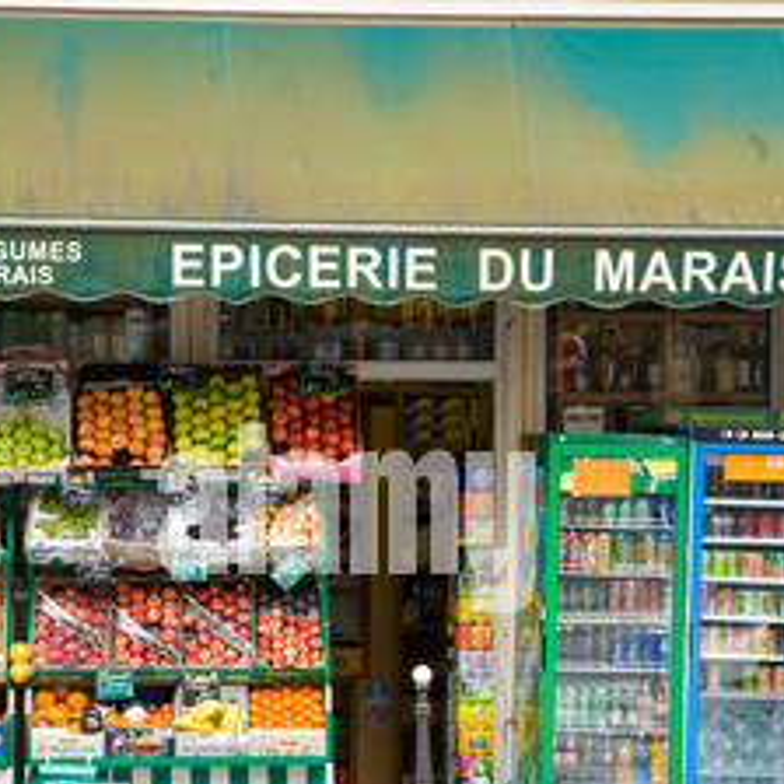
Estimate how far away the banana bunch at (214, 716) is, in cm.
939.5
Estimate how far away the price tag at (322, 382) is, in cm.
953.1
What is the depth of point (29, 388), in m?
9.37
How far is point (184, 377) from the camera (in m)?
9.48
